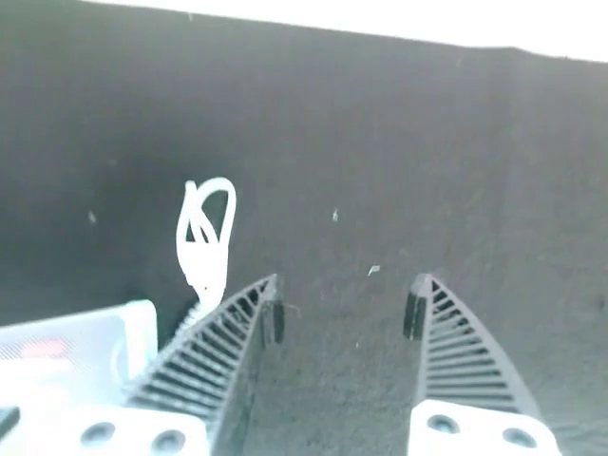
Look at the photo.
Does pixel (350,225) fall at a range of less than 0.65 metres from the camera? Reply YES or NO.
YES
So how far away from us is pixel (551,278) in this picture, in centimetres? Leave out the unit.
31.3
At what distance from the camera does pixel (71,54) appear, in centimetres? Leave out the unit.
40.1
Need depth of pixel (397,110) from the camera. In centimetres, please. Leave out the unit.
35.7
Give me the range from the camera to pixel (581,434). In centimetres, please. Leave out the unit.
28.2
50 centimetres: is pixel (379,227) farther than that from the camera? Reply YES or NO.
NO
